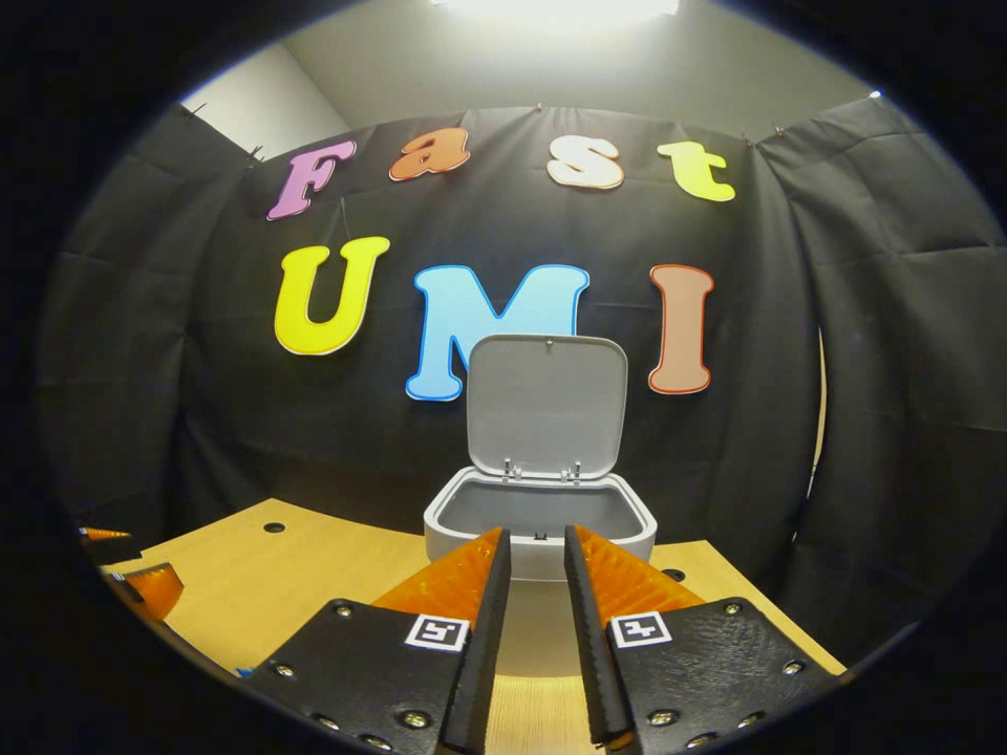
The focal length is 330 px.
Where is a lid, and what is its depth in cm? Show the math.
Pixel: (543, 379)
Opposite edges: (466, 404), (624, 408)
Apparent size = √((624 - 466)² + (408 - 404)²) = 158 px
Actual size ≈ 19.0 cm
Distance = focal length × actual size / apparent size = 330 × 19.0 / 158 = 39.7 cm
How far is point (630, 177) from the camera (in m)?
0.60
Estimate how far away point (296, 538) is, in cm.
48.5
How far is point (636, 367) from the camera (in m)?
0.61
